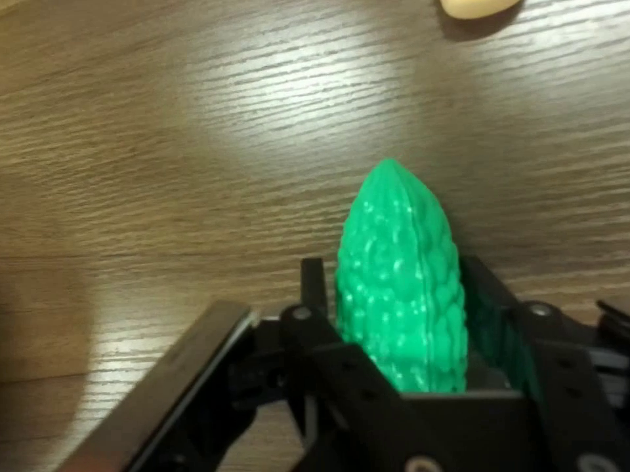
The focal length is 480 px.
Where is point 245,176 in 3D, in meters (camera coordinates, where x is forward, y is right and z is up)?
(0.200, -0.029, 0.025)

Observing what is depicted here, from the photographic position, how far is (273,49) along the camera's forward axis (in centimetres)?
19.4

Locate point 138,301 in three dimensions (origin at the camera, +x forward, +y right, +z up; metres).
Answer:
(0.219, -0.080, -0.030)

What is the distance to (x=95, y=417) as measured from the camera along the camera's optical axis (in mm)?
229

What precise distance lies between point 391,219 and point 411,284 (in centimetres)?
2.1

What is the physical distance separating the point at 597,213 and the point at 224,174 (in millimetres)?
140

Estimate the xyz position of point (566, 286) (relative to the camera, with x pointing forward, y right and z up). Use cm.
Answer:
(16.4, 8.5, -1.7)

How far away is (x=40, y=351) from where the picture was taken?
9.38 inches

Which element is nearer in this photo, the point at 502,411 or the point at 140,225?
the point at 502,411

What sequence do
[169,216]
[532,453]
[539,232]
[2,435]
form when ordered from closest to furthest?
[532,453] < [539,232] < [169,216] < [2,435]

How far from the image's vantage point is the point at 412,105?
7.01 inches

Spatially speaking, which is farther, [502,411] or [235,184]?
[235,184]

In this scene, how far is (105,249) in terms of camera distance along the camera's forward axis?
0.734 ft

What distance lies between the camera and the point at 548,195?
0.165m

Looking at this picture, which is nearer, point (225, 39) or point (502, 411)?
point (502, 411)

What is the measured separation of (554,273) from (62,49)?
9.16 inches

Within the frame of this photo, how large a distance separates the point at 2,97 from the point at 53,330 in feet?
0.388

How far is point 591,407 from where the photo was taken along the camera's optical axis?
0.083m

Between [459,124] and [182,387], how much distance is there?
13.0cm

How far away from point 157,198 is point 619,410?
0.183m

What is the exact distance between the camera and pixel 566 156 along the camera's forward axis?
0.533 feet

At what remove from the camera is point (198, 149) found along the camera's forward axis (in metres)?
0.206

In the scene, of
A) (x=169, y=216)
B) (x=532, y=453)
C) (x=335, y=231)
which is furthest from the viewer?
(x=169, y=216)
